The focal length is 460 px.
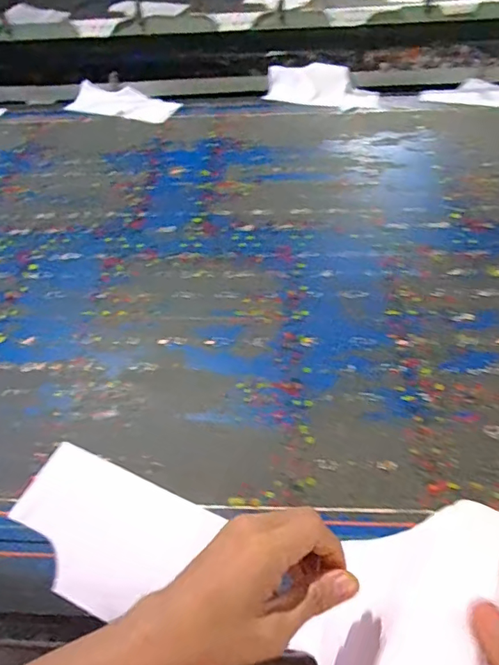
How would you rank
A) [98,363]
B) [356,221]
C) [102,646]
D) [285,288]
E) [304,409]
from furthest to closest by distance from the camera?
[356,221], [285,288], [98,363], [304,409], [102,646]

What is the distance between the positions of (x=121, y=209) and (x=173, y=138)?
0.28 metres

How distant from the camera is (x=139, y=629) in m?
0.28

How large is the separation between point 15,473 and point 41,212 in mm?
585

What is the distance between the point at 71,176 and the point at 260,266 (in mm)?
557

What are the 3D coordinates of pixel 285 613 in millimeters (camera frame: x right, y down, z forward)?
(21, 164, 269)

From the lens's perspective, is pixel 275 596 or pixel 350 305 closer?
pixel 275 596

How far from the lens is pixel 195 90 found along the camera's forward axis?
1.43 meters

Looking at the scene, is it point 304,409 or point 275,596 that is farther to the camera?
point 304,409

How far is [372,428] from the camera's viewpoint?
0.63m

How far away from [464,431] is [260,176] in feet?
2.27

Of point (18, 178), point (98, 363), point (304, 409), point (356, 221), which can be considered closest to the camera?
point (304, 409)

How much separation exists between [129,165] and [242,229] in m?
0.40

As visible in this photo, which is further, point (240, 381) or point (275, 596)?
point (240, 381)

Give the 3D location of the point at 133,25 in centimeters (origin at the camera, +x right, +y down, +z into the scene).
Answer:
(-45.9, -121.5, 182.2)

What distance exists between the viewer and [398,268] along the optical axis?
816mm

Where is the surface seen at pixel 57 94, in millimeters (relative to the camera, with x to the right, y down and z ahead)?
(-627, -777, 1503)

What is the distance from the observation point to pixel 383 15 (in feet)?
5.57

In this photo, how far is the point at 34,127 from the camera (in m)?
1.32

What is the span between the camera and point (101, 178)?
42.53 inches

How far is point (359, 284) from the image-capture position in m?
0.80

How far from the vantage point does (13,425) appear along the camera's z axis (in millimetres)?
648

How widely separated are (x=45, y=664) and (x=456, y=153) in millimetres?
1152
